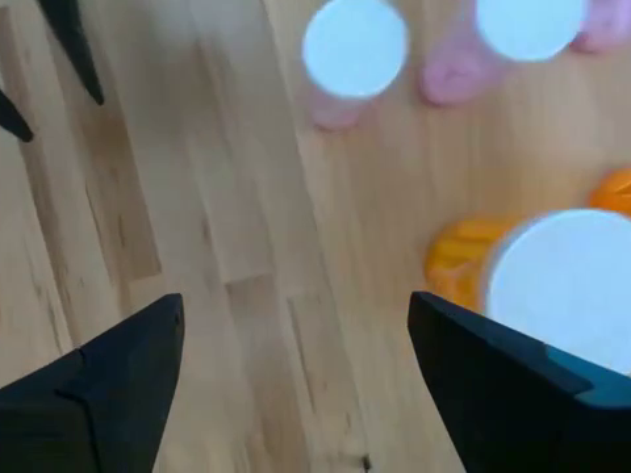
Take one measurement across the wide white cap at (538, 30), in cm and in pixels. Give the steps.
Physical span ~ 2.5 cm
Opposite edges: (479, 30), (580, 30)
Span in the image = 580 - 479 = 101 px
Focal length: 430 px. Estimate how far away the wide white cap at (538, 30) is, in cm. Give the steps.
Depth = focal length * physical span / span in the image = 430 * 2.5 / 101 = 10.6 cm
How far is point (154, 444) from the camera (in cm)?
8.5
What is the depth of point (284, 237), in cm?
32.0
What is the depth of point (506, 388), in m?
0.071
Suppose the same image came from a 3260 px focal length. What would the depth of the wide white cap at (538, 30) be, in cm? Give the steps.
Depth = focal length * physical span / span in the image = 3260 * 2.5 / 101 = 80.7 cm
